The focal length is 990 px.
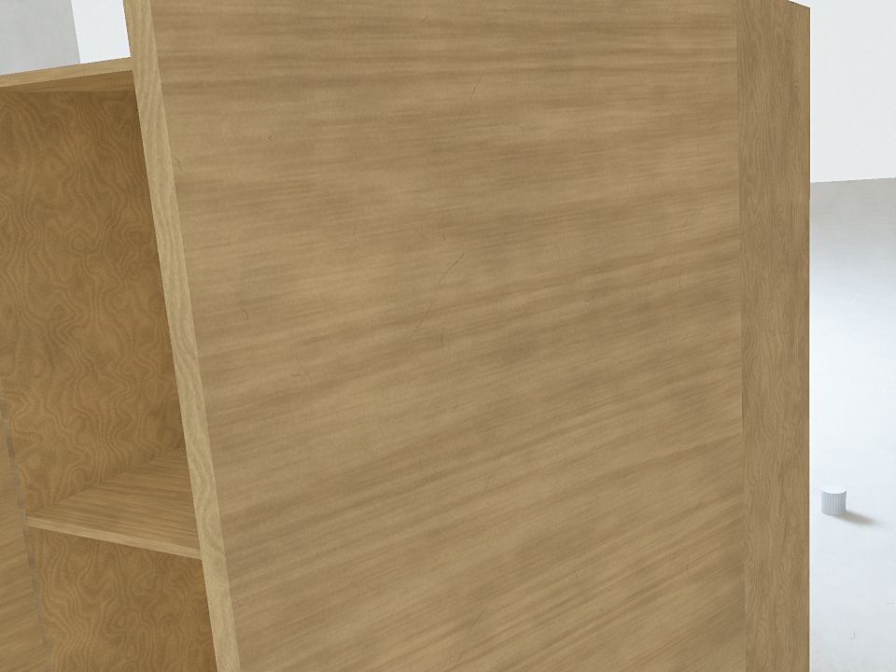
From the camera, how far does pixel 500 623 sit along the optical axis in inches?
11.68

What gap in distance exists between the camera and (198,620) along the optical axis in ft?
2.43

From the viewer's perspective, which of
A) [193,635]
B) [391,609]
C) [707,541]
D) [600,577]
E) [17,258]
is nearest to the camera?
[391,609]

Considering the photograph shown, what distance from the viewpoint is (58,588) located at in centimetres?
62.7

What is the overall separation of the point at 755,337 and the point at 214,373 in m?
0.27

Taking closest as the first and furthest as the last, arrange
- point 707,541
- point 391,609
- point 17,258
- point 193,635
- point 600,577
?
1. point 391,609
2. point 600,577
3. point 707,541
4. point 17,258
5. point 193,635

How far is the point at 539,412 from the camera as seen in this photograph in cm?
29.7

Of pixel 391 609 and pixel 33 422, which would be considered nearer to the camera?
pixel 391 609

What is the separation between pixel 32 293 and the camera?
60.2 cm

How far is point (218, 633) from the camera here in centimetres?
24.7

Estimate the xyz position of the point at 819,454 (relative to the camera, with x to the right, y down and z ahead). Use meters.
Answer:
(0.505, 0.160, 1.339)

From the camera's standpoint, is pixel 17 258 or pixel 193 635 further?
pixel 193 635

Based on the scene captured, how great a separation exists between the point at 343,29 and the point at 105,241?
1.503ft

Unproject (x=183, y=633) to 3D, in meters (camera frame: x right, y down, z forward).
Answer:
(-0.195, 0.219, 0.726)

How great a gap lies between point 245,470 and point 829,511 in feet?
3.43

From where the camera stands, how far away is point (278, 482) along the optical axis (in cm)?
24.1

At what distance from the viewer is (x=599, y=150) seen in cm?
30.0

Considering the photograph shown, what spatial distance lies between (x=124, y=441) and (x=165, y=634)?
0.492 ft

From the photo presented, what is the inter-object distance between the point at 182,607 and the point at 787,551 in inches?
17.16

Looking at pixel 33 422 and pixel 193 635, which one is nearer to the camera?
pixel 33 422

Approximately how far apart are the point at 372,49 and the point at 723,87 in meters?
0.15

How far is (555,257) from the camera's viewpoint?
0.29 m

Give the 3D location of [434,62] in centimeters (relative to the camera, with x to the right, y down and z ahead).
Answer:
(-0.4, -7.1, 25.6)
